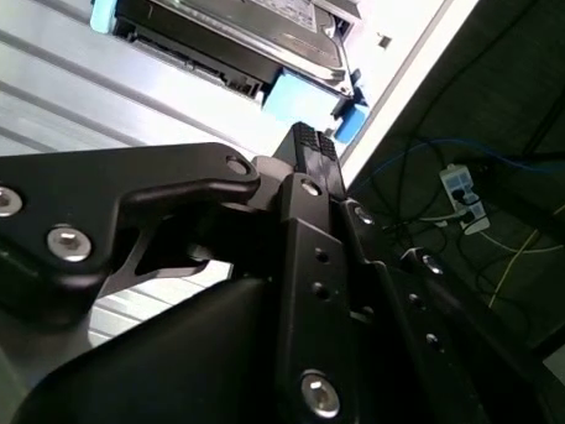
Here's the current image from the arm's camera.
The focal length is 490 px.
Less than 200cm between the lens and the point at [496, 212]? Yes.
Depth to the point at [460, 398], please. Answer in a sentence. The camera is 7.8cm from the point at [460, 398].
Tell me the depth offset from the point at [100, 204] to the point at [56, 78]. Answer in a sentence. My estimate is 28.0cm.
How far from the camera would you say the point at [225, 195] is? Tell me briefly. 10.8cm, roughly.
